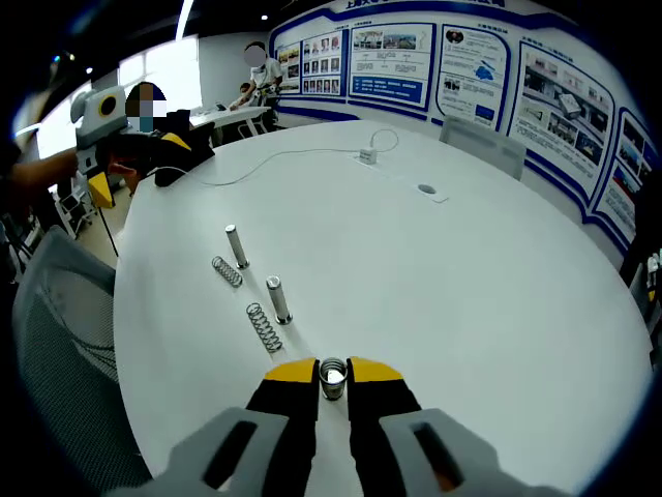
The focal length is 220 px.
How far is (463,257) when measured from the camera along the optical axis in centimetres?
27.5

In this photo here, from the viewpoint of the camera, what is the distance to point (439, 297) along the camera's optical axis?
225 millimetres

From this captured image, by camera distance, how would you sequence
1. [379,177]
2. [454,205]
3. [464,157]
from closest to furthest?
1. [454,205]
2. [379,177]
3. [464,157]

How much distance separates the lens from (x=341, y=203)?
0.358 meters

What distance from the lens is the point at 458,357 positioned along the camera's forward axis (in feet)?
0.565

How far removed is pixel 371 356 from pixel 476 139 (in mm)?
1011

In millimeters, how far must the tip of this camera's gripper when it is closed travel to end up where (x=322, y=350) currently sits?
63

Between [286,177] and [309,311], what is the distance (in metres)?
0.321

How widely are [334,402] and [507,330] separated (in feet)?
0.691

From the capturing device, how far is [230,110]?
207.2 centimetres

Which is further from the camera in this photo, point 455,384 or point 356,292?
point 356,292

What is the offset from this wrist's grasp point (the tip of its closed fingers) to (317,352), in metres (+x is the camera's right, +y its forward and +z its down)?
(-0.020, 0.054, 0.024)

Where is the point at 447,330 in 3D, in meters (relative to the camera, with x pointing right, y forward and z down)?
(0.116, 0.195, 0.078)

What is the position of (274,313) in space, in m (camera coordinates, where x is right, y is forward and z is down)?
(-0.060, 0.207, 0.057)

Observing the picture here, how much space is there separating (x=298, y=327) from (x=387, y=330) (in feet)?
0.280

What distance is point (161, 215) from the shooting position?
33.9 cm

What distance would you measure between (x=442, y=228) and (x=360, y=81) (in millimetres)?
2775

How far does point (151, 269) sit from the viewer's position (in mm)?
238

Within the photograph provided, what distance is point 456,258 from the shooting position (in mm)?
272

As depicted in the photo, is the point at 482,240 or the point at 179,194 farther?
the point at 179,194

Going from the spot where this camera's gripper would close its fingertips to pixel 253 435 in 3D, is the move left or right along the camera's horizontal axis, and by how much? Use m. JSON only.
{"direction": "left", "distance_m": 0.029}

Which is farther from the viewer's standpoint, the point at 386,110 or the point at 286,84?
the point at 286,84

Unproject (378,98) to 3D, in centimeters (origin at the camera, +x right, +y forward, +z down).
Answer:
(51.4, 206.8, -186.6)

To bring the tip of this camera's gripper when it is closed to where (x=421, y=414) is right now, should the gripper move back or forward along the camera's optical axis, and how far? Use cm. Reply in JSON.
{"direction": "back", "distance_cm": 7.5}

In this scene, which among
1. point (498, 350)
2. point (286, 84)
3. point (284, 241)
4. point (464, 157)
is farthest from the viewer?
point (286, 84)

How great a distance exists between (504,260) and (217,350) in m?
0.405

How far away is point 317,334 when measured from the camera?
0.193m
